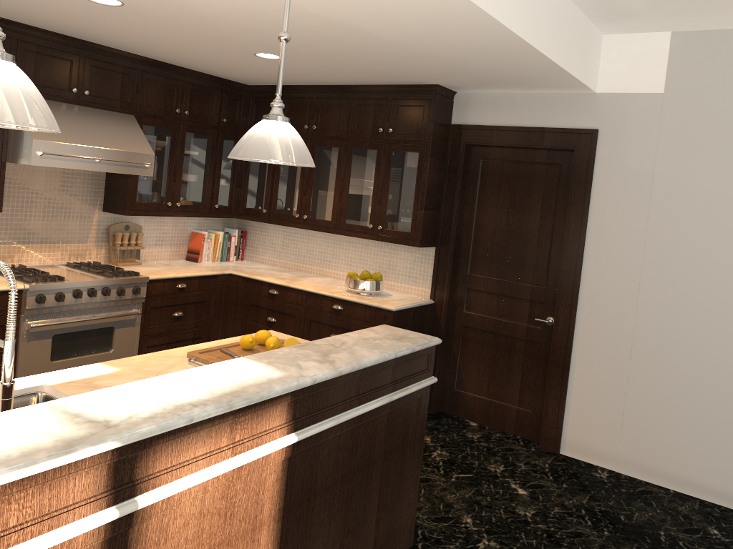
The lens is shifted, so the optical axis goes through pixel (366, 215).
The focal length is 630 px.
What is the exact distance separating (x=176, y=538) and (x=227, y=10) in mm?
2481

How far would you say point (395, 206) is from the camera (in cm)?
500

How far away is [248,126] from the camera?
590 cm

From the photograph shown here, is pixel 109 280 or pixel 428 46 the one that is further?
pixel 109 280

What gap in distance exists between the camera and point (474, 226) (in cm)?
504

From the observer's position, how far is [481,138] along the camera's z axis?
492cm

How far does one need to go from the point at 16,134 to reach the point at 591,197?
390cm

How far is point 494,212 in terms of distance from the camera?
495 centimetres

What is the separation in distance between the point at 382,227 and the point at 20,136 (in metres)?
2.63

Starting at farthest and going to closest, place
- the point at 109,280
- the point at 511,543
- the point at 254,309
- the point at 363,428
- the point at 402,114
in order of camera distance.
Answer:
the point at 254,309 → the point at 402,114 → the point at 109,280 → the point at 511,543 → the point at 363,428

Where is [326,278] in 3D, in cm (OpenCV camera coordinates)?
(-36, 57, 566)

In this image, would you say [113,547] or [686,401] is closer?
[113,547]

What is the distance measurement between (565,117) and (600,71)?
1.28 ft

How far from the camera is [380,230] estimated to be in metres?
5.07

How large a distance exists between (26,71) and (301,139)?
2902 mm

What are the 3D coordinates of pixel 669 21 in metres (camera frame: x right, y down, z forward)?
(1.91, -1.22, 3.98)

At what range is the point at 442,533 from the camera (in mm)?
3297

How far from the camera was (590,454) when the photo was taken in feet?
14.5

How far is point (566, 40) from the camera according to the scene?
3.79 meters

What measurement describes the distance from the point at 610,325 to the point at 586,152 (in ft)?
4.00

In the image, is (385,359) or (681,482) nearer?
(385,359)

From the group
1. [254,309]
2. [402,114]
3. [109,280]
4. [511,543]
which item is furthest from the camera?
[254,309]

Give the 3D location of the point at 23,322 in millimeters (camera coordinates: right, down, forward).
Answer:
(-2198, 693, 4055)
